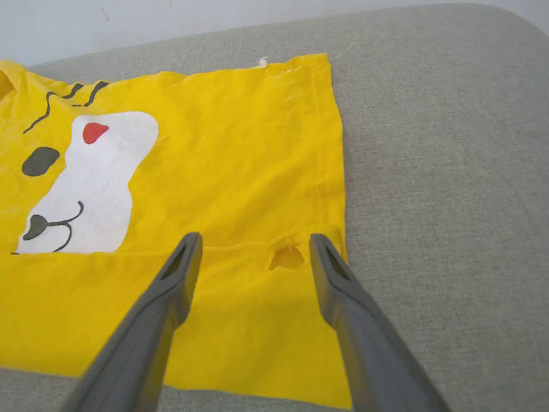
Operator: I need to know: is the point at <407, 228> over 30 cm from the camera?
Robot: No
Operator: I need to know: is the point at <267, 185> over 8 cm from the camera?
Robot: Yes
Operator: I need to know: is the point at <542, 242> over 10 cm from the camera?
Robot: Yes
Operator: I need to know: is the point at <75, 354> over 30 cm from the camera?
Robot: No
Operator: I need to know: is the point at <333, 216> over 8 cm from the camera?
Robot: Yes
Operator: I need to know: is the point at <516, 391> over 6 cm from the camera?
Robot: Yes
